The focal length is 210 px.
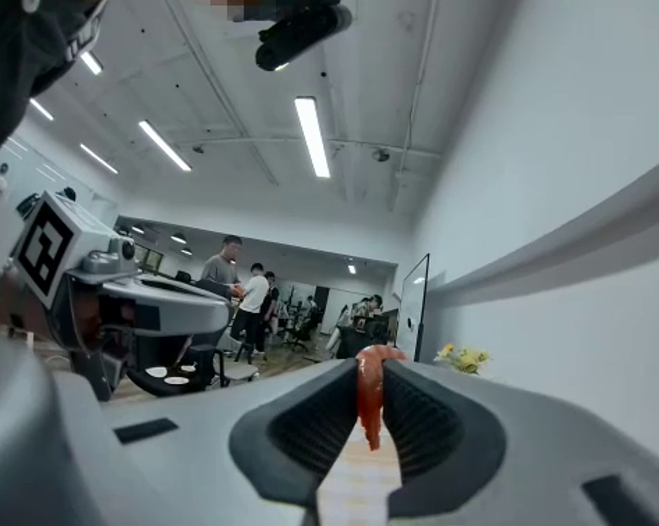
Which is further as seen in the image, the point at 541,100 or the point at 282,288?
the point at 282,288

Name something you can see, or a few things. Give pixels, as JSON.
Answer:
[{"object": "shrimp", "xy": [368, 398]}]

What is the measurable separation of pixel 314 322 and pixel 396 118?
182.38 inches

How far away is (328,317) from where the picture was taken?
528.3 centimetres

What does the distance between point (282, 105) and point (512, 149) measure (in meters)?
2.736

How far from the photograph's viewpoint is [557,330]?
48.1 cm

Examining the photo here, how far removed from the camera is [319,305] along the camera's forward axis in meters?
5.384

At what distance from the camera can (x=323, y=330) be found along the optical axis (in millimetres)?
5243

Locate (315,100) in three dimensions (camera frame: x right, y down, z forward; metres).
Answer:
(-0.182, -1.499, 1.685)

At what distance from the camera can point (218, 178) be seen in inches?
184.24

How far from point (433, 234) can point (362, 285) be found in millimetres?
3441

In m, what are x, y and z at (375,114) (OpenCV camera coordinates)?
(0.467, -1.698, 2.057)

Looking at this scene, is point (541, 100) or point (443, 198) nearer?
point (541, 100)

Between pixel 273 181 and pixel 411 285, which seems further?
pixel 273 181

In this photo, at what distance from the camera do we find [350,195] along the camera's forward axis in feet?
12.096

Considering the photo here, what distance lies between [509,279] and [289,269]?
17.293ft

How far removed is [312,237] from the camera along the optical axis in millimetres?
3941

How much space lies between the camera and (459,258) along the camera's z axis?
1.276 m
